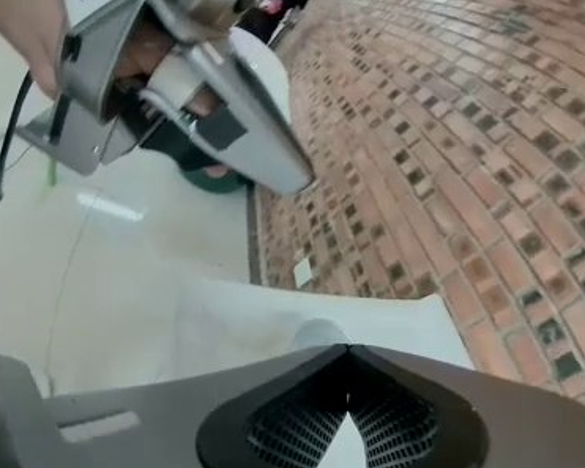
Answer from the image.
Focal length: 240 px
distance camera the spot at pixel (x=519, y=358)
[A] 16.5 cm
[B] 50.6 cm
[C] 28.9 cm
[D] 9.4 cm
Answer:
C
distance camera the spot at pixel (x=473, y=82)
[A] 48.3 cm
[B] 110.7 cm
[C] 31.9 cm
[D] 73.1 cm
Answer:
A
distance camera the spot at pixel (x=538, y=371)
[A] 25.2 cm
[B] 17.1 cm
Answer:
A
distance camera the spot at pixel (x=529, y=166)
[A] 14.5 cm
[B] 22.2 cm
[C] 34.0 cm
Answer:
C
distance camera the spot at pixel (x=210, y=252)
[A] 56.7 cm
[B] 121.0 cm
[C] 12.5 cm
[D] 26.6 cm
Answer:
B
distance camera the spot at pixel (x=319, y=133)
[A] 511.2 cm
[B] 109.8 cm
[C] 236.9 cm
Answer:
B
